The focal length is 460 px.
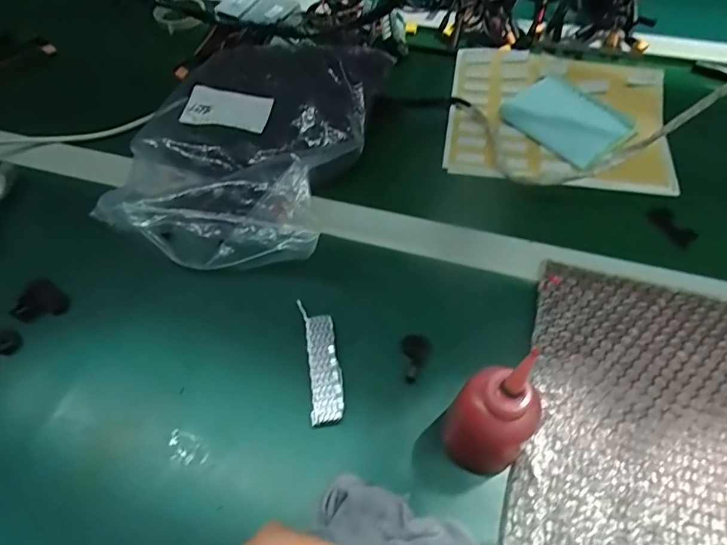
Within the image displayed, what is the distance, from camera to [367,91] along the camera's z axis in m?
0.581

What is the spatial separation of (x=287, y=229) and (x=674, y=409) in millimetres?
376

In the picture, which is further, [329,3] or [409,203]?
[329,3]

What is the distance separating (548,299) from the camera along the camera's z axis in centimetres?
44.9

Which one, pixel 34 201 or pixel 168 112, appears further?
pixel 168 112

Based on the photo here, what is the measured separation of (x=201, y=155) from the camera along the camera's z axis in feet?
1.767

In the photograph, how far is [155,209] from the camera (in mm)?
437

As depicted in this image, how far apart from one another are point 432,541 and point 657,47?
0.732m

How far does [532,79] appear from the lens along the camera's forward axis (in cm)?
65.6

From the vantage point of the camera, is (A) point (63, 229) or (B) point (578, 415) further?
(A) point (63, 229)

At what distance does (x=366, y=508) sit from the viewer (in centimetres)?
34.8

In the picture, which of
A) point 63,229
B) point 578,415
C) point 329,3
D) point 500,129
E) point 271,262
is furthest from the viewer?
point 329,3

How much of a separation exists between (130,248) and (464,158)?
15.90 inches

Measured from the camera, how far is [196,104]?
54.6 cm

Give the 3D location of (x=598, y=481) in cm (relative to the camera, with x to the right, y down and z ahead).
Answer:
(18.6, 16.5, 36.2)

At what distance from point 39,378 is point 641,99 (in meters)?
0.811

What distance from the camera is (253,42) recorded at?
25.42 inches

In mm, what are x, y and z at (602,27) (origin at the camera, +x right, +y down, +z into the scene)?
(358, -366, 685)

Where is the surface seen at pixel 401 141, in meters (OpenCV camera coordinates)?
(0.052, -0.179, 0.623)

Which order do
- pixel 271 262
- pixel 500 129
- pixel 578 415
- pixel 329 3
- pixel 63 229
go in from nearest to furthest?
pixel 578 415, pixel 271 262, pixel 63 229, pixel 500 129, pixel 329 3

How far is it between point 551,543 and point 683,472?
0.410ft

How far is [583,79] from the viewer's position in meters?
0.627

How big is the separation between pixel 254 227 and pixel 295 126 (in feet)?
0.539
